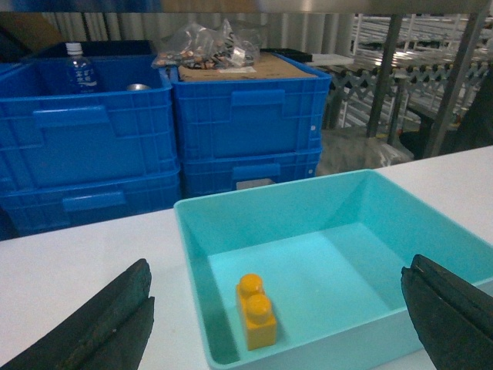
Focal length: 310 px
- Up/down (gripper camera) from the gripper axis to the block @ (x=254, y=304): Down
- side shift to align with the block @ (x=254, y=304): Left: 0.7 cm
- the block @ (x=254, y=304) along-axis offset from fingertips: 13.6 cm
